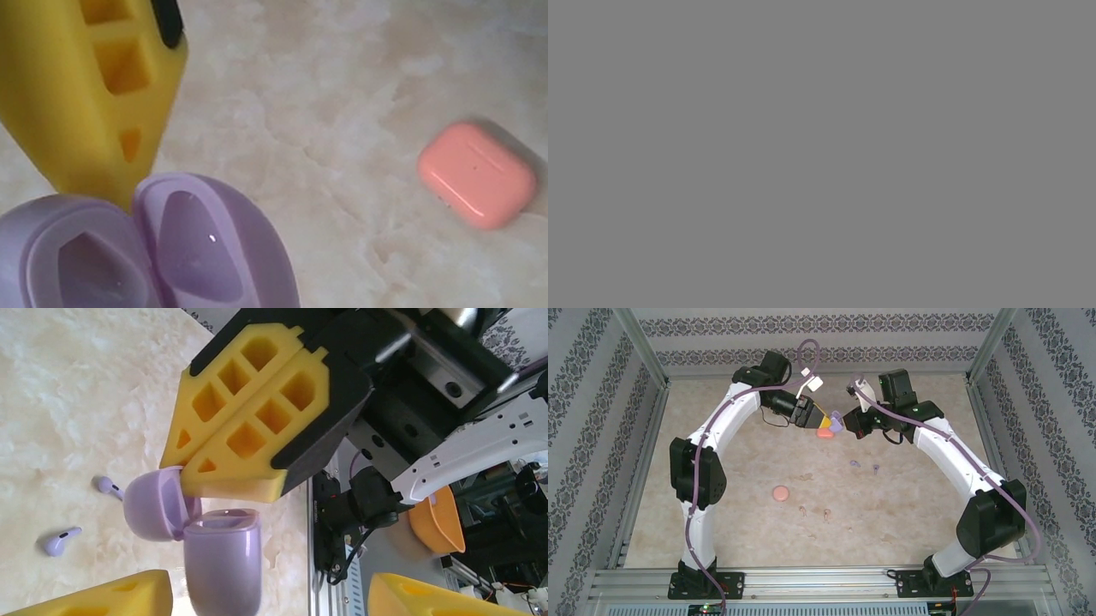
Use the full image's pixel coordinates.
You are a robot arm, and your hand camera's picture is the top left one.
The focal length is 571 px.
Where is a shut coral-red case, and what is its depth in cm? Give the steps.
Location: (476, 173)
Endpoints: (435, 136), (520, 212)
Span in the image = √((520 - 435)² + (212 - 136)²) = 114 px
Physical span ≈ 6.0 cm
Depth = focal length · physical span / span in the image = 571 · 6.0 / 114 = 30.1 cm
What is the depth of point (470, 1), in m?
0.369
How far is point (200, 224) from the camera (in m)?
0.088
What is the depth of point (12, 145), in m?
0.428
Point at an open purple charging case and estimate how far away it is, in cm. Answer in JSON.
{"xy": [121, 300], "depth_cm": 8.9}
